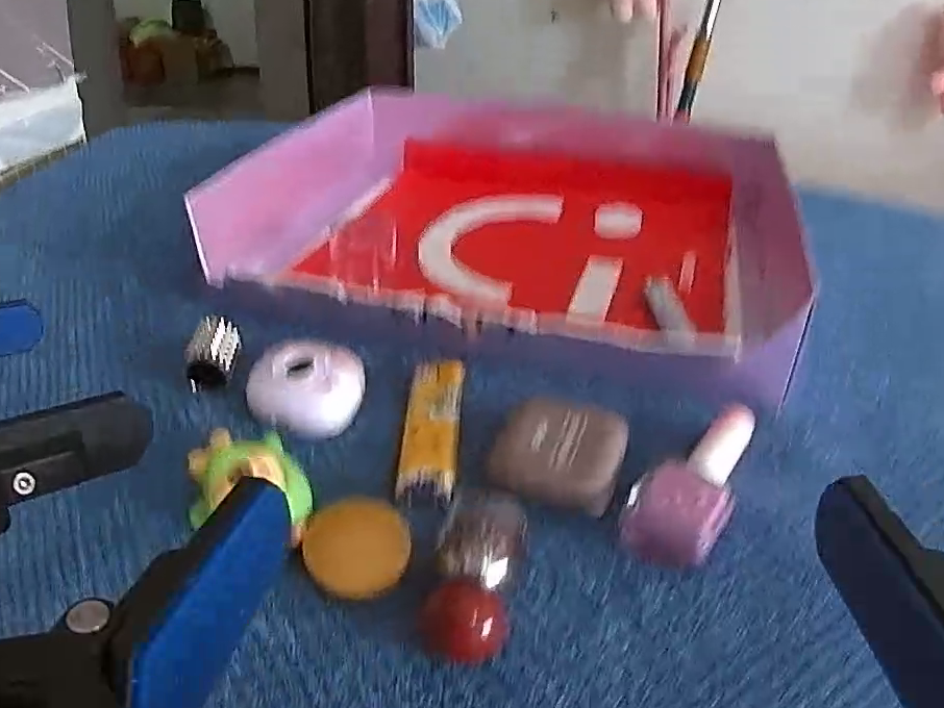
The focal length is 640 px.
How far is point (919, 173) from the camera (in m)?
1.222
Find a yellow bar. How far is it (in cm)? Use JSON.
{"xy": [429, 431], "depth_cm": 25.1}
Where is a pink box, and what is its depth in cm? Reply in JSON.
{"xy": [777, 348], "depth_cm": 25.6}
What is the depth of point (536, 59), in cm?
134.2
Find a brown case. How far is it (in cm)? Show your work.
Location: (556, 454)
Opposite edges: (494, 439), (621, 467)
Span in the image = √((621 − 494)² + (467 − 439)²) = 130 px
Real span ≈ 4.9 cm
Depth = focal length × real span / span in the image = 640 × 4.9 / 130 = 24.1 cm
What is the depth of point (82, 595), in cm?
17.0
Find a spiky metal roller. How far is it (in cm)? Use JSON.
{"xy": [213, 353], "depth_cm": 26.4}
